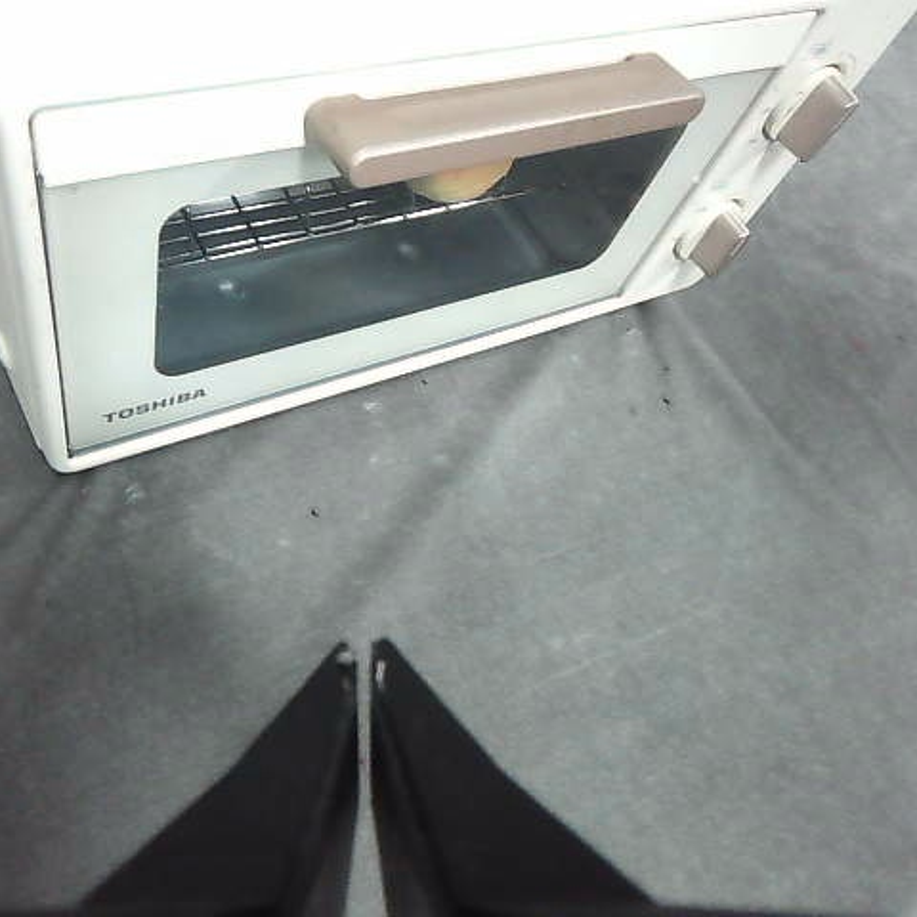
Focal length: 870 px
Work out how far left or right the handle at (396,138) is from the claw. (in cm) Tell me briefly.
0.9 centimeters right, roughly.
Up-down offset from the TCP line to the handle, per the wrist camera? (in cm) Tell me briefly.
Nudge it 7.1 centimeters up.
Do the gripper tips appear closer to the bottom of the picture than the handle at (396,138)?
Yes.
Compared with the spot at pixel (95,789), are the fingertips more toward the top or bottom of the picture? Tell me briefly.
The fingertips are closer to the top edge than the spot at pixel (95,789).
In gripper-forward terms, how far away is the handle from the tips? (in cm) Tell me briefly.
Around 14.1 centimeters forward.
